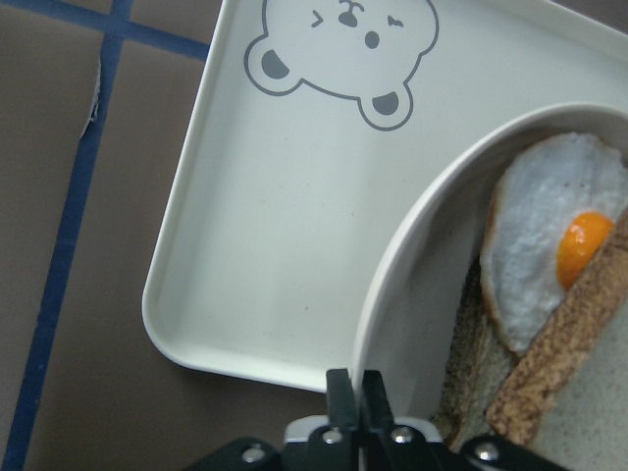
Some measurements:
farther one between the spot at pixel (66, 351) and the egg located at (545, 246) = the spot at pixel (66, 351)
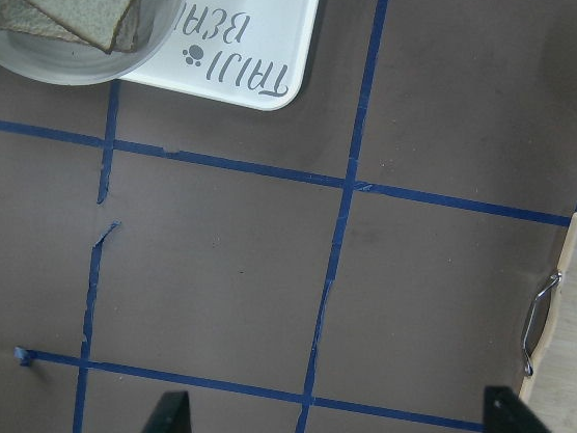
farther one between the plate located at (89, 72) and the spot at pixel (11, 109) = the spot at pixel (11, 109)
